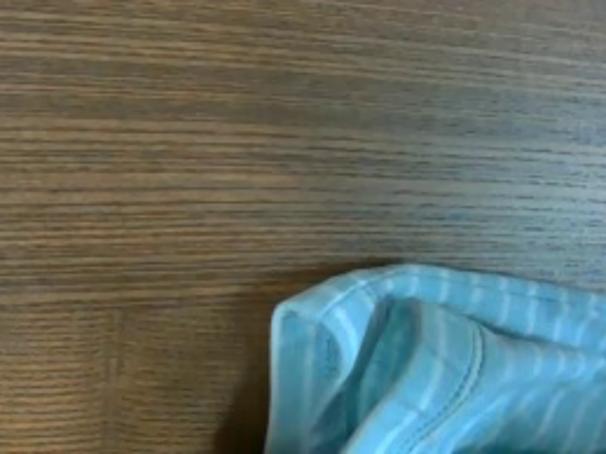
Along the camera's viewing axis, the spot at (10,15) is 17.7 cm out.
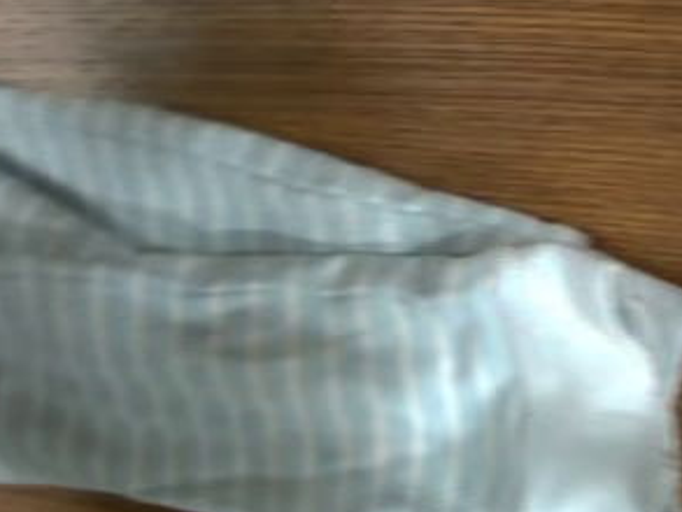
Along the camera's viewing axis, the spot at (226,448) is 22.2 cm out.
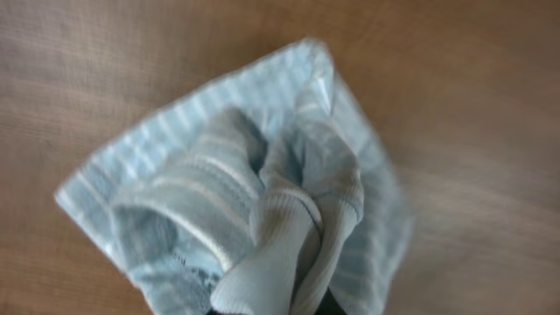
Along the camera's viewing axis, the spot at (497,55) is 19.2 cm out.
